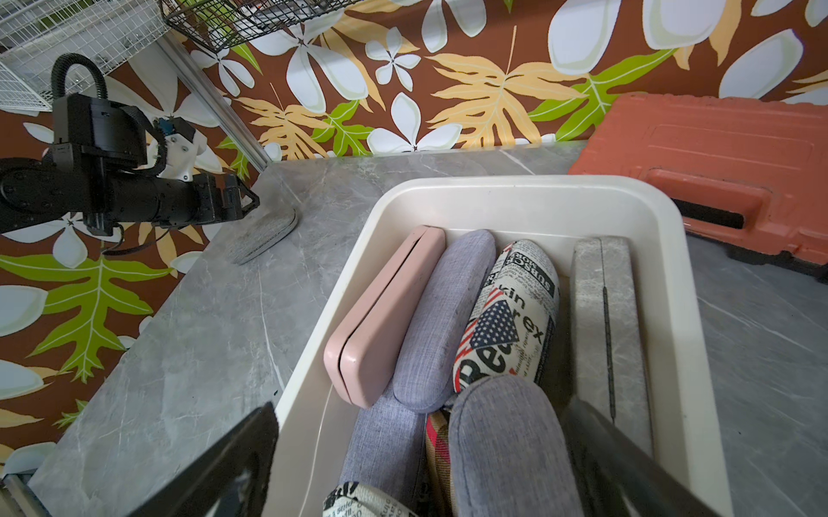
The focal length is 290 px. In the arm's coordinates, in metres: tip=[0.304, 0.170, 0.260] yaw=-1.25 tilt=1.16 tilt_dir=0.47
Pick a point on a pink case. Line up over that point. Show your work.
Pink case: at (363, 345)
Spot straight below the gripper: (452, 450)
Error right in the image: about -0.058 m
Error up in the image: about 0.059 m
Image right, in the arm's axes = (cos(yaw), sin(yaw)) = (cos(-1.25), sin(-1.25)) = (0.315, -0.949)
Image up, in the arm's axes = (-sin(yaw), cos(yaw)) = (0.949, 0.315)
Move = error right * image right + error up * image up = -0.058 * (0.315, -0.949) + 0.059 * (0.949, 0.315) = (0.038, 0.074) m
Target = tip + move = (0.304, 0.170) + (0.038, 0.074) = (0.342, 0.244) m
Length of the move = sqrt(0.038^2 + 0.074^2) = 0.083 m
Lined up before the move (within 0.02 m)? 0.083 >= 0.02, so no
